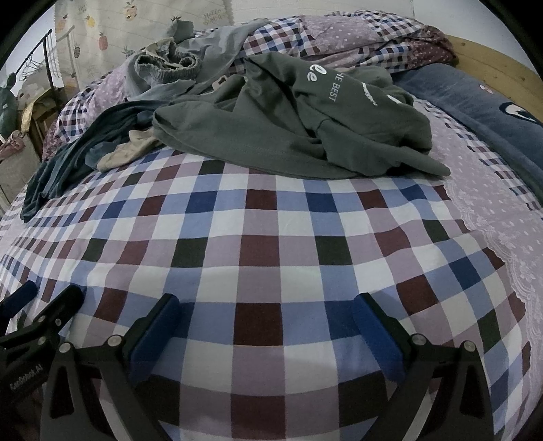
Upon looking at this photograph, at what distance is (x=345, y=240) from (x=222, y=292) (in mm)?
89

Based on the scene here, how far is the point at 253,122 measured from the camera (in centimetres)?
19.6

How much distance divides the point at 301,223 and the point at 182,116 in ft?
0.648

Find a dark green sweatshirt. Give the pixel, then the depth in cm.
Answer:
[278,134], 18.9 cm

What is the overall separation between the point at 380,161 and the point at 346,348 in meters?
0.163

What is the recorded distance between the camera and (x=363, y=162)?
0.594 ft

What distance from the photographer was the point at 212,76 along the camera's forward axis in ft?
1.581

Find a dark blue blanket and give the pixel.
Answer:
(486, 107)

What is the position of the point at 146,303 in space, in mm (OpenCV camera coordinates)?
(-76, 49, 103)

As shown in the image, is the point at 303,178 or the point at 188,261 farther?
the point at 303,178

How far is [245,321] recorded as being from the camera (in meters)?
0.098

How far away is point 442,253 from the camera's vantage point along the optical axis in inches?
4.52

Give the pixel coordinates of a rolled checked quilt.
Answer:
(343, 39)

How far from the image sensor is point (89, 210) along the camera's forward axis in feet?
0.573

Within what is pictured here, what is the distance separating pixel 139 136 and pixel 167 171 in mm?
146

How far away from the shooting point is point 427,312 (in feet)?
0.281

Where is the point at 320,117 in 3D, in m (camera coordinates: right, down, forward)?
(0.048, -0.101, 0.184)

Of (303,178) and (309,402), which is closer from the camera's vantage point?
(309,402)

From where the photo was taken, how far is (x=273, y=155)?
0.185m

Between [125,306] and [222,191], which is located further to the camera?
[222,191]
